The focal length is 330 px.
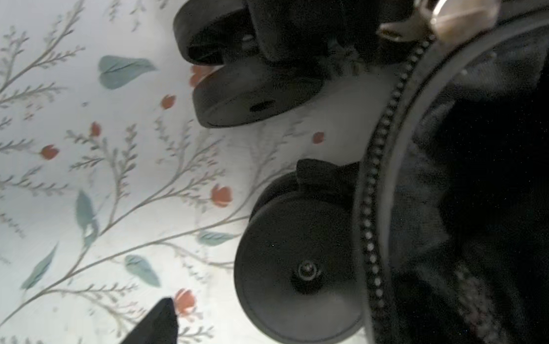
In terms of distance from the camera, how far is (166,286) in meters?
0.185

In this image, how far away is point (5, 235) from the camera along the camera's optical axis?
7.63 inches

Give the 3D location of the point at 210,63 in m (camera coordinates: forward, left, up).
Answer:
(0.159, 0.031, 0.050)

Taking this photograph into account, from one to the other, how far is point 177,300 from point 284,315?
0.233 ft

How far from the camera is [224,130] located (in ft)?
0.584

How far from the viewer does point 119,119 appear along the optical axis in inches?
7.26

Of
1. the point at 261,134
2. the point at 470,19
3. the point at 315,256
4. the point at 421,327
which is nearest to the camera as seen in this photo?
the point at 470,19

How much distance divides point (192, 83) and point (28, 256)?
122mm

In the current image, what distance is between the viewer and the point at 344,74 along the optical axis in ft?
0.555

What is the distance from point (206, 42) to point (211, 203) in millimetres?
78

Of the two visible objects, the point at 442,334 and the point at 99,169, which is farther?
the point at 99,169

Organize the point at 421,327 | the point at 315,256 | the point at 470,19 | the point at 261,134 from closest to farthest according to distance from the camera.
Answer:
the point at 470,19
the point at 421,327
the point at 315,256
the point at 261,134

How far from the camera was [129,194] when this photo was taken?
0.185m

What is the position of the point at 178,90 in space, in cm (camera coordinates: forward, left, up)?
(18.0, 5.2, 4.2)

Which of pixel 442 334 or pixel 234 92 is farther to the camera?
pixel 234 92

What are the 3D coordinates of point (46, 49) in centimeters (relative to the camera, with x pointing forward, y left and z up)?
(18.8, 12.7, 6.5)

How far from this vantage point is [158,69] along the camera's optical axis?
18.1cm

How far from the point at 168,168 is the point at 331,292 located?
0.103 m

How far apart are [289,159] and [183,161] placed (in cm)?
5.7

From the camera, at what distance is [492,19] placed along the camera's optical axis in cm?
7.0

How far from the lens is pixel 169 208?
7.20 inches

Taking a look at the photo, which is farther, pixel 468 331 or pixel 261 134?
pixel 261 134
